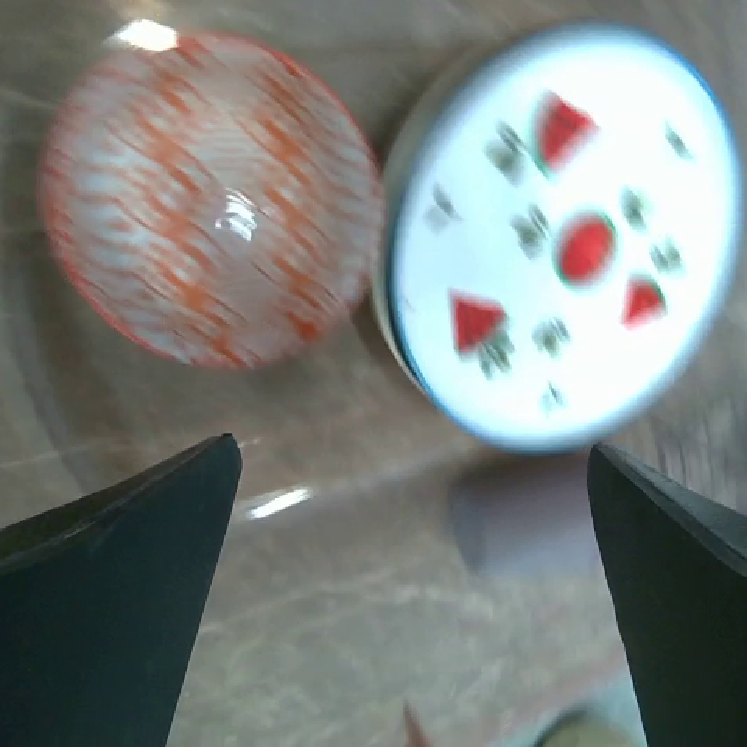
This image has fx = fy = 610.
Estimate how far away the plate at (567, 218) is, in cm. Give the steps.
Real size ≈ 20.6 cm
Opposite edges: (461, 425), (668, 48)
Apparent size = √((668 - 461)² + (425 - 48)²) = 430 px
Distance = focal length · real size / apparent size = 610 · 20.6 / 430 = 29.2 cm
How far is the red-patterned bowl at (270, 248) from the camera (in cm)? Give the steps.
Real size ≈ 11.6 cm
Opposite edges: (95, 306), (329, 89)
Apparent size = √((329 - 95)² + (306 - 89)²) = 319 px
Distance = focal length · real size / apparent size = 610 · 11.6 / 319 = 22.2 cm
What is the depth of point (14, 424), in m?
0.27
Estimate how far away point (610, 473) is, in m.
0.13
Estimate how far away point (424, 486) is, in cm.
39.1
